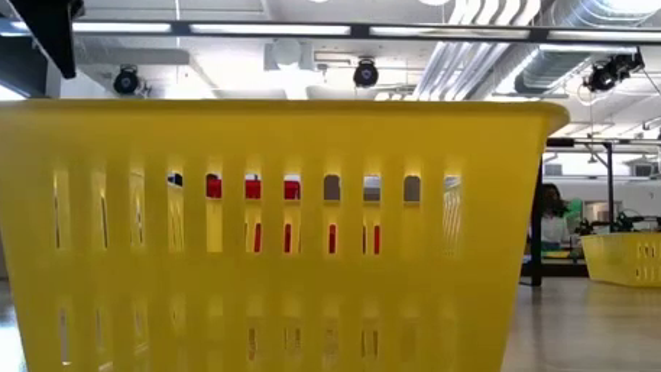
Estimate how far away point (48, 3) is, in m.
0.408
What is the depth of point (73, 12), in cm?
45.2
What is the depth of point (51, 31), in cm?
41.1
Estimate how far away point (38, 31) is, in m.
0.406
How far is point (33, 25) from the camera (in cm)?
40.3
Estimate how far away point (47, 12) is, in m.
0.408
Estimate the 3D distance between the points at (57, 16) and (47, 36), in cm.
2.0
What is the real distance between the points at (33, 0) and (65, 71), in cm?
6.0
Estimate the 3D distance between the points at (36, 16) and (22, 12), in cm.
1.0
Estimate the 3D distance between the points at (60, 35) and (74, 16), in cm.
5.1
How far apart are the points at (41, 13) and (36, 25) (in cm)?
1.1
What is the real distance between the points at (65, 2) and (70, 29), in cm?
2.2
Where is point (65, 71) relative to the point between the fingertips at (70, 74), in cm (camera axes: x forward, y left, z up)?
-1.4, -0.4, -0.1
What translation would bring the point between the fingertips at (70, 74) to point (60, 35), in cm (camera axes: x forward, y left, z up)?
-2.6, -0.6, 2.7
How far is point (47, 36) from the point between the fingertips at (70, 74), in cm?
3.9
